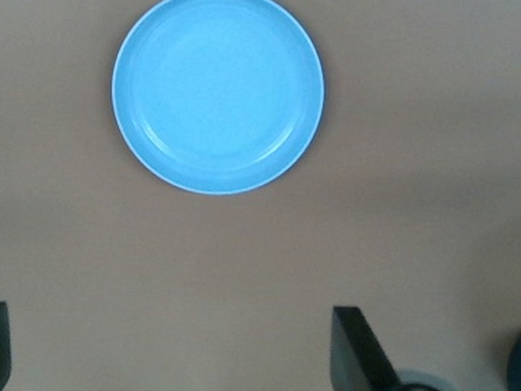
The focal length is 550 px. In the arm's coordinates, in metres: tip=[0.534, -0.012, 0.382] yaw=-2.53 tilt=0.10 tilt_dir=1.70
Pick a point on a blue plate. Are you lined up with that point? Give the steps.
Blue plate: pixel (218, 82)
Going straight down, the gripper lands at: (214, 103)
Gap right in the picture ~ 0.004 m
Gap up in the picture ~ 0.020 m
Picture right, in the arm's axes = (cos(yaw), sin(yaw)) = (cos(-2.53), sin(-2.53)) = (-0.819, -0.574)
Picture up, in the arm's axes = (-sin(yaw), cos(yaw)) = (0.574, -0.819)
Move = gap right * picture right + gap up * picture up = 0.004 * (-0.819, -0.574) + 0.020 * (0.574, -0.819) = (0.008, -0.019) m
New position = tip + move = (0.534, -0.012) + (0.008, -0.019) = (0.542, -0.031) m
Distance to move = sqrt(0.008**2 + (-0.019)**2) = 0.021 m
Lined up (within 0.02 m)? 0.021 >= 0.02, so no
